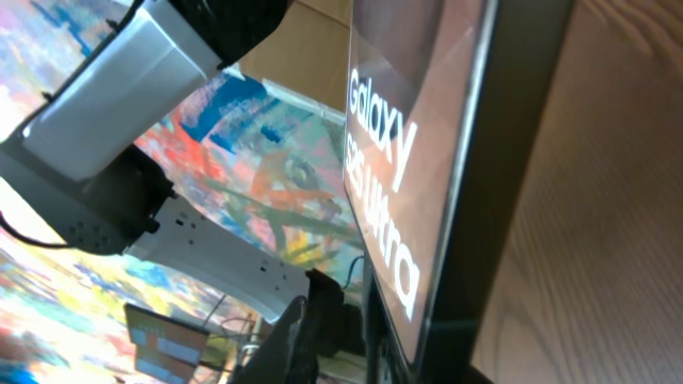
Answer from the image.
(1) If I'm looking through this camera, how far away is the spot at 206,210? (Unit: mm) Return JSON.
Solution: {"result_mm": 1196}
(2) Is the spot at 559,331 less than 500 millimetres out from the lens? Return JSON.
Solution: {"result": true}
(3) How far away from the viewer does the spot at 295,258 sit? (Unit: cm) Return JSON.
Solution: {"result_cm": 134}
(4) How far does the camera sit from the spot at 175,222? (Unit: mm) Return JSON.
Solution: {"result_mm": 347}
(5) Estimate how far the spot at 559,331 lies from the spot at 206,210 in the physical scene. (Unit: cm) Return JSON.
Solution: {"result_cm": 112}
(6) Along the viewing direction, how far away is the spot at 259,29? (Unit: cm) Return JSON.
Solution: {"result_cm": 20}
